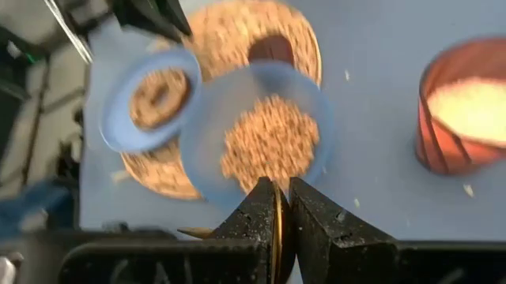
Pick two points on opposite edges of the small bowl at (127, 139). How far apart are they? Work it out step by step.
True size ≈ 19.2 cm
Edges: (118, 151), (187, 50)
Size in pixels = √((187 − 118)² + (151 − 50)²) = 122 px
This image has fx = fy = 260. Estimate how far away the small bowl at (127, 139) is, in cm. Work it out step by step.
Depth = focal length × true size ÷ size in pixels = 260 × 19.2 ÷ 122 = 40.9 cm
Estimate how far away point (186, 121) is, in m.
0.306
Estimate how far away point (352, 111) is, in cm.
31.4
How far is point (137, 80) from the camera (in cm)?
44.8
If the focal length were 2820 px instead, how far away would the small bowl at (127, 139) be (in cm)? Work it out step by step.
Depth = focal length × true size ÷ size in pixels = 2820 × 19.2 ÷ 122 = 443.8 cm
